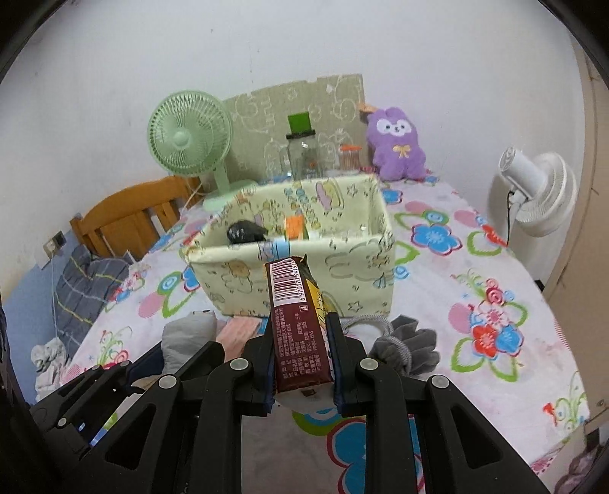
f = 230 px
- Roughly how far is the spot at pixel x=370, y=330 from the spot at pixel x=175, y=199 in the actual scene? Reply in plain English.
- The distance is about 0.800 meters.
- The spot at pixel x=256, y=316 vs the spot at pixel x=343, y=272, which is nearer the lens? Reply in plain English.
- Going with the spot at pixel x=343, y=272.
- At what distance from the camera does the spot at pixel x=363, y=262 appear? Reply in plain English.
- Somewhere near 0.180 meters.
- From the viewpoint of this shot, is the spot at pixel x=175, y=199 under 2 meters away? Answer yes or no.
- Yes
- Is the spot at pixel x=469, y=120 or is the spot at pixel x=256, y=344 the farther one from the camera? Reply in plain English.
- The spot at pixel x=469, y=120 is more distant.
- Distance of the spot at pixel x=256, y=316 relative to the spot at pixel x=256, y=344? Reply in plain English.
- It comes to 0.166 meters.
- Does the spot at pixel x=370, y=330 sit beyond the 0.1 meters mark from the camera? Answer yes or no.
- Yes
